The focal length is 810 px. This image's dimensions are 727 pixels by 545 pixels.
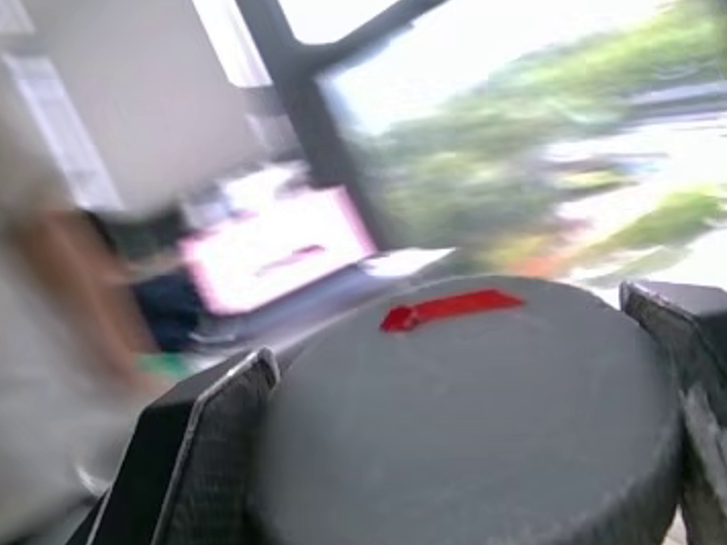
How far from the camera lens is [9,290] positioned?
104.4 cm

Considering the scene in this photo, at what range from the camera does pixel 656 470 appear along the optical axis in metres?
0.07

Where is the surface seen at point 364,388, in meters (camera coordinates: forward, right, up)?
(0.093, 0.000, -0.014)

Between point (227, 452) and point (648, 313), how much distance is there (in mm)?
51

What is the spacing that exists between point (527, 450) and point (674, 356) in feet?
0.06

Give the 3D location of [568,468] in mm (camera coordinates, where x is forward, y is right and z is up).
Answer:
(75, 19, -18)

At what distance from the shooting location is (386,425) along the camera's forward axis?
8.6 centimetres

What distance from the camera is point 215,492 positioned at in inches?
3.17

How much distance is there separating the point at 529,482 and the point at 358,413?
0.02m

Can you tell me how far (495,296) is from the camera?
10.7 centimetres

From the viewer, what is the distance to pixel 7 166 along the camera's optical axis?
3.562ft

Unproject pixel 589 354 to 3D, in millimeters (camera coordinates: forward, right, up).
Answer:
(90, 25, -9)

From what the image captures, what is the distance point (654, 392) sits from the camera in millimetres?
81

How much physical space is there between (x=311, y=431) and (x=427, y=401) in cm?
1.3

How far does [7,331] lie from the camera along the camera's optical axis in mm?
1016

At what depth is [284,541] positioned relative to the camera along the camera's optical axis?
0.08 meters

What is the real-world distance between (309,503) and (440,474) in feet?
0.04
